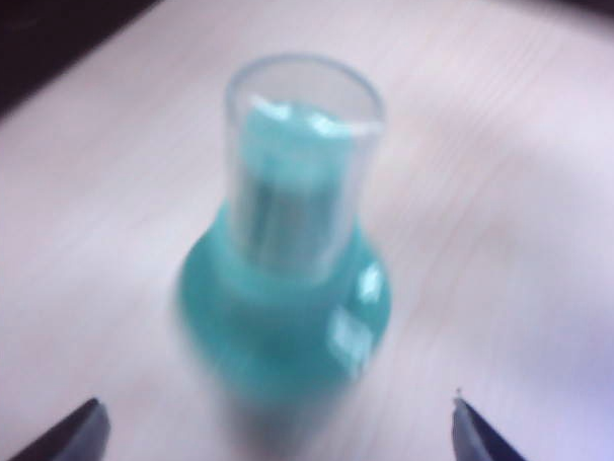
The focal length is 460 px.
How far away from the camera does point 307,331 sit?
159 mm

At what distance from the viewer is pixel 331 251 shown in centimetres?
17.5

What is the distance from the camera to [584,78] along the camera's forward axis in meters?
0.242

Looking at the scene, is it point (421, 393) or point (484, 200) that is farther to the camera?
point (484, 200)

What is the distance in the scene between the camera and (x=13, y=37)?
195 mm

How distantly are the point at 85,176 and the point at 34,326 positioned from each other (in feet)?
0.203

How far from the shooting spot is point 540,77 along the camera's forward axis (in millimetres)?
240

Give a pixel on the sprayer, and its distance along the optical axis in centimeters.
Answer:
(287, 331), 15.8 centimeters

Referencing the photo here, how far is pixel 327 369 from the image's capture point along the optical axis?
15.3cm

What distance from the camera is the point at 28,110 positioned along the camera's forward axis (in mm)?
202

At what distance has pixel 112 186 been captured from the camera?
7.29 inches

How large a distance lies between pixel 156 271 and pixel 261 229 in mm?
41

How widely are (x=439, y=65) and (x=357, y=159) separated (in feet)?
0.271

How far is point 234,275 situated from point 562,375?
0.119 meters

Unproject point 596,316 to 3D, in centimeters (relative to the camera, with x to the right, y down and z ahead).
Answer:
(10.7, 3.2, 16.7)

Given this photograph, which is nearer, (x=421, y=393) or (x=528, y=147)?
(x=421, y=393)

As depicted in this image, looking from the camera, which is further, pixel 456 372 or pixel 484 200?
pixel 484 200

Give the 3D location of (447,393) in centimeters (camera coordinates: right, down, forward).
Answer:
(4.6, 5.4, 15.1)

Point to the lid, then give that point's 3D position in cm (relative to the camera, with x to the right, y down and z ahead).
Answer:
(303, 158), at (-0.1, -3.1, 19.6)
